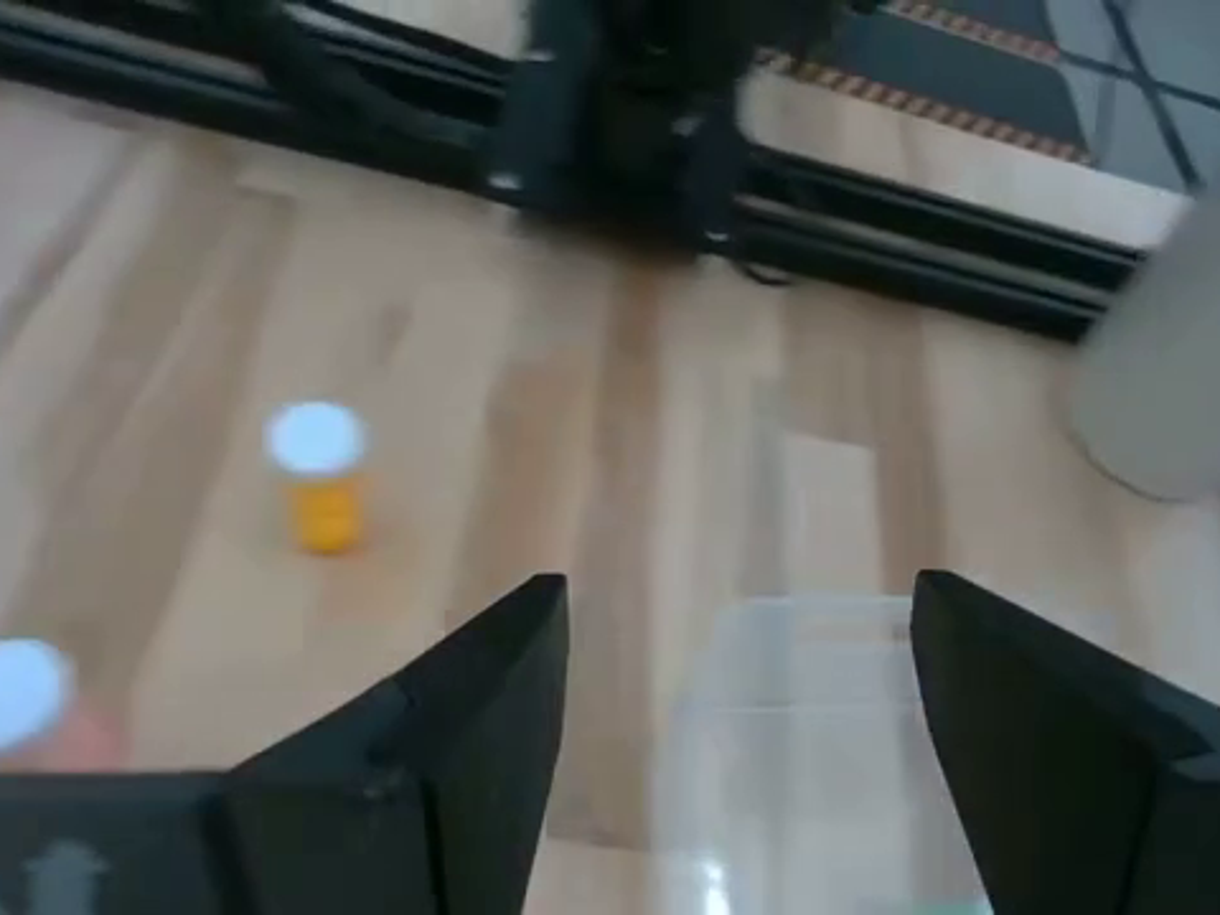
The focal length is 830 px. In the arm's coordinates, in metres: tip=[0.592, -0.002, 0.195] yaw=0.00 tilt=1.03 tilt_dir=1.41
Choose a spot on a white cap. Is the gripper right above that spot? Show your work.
White cap: pixel (3, 690)
Going straight down, the gripper lands at: (514, 881)
Gap right in the picture ≈ -0.132 m
Gap up in the picture ≈ 0.023 m
Picture right, in the arm's axes = (cos(yaw), sin(yaw)) = (cos(0.00), sin(0.00)) = (1.000, 0.000)
Picture up, in the arm's axes = (-sin(yaw), cos(yaw)) = (0.000, 1.000)
Move = gap right × picture right + gap up × picture up = -0.132 × (1.000, 0.000) + 0.023 × (0.000, 1.000) = (-0.132, 0.023) m
Goal = tip + move = (0.592, -0.002) + (-0.132, 0.023) = (0.460, 0.021) m
Distance to move = √((-0.132)² + 0.023²) = 0.134 m
Lined up (within 0.02 m)? 0.134 ≥ 0.02, so no
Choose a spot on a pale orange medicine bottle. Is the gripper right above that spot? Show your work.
Pale orange medicine bottle: pixel (313, 430)
Going straight down, the gripper lands at: (514, 881)
Gap right in the picture ≈ -0.080 m
Gap up in the picture ≈ 0.108 m
Picture right, in the arm's axes = (cos(yaw), sin(yaw)) = (cos(0.00), sin(0.00)) = (1.000, 0.000)
Picture up, in the arm's axes = (-sin(yaw), cos(yaw)) = (0.000, 1.000)
Move = gap right × picture right + gap up × picture up = -0.080 × (1.000, 0.000) + 0.108 × (0.000, 1.000) = (-0.080, 0.108) m
Goal = tip + move = (0.592, -0.002) + (-0.080, 0.108) = (0.512, 0.106) m
Distance to move = √((-0.080)² + 0.108²) = 0.134 m
Lined up (within 0.02 m)? 0.134 ≥ 0.02, so no
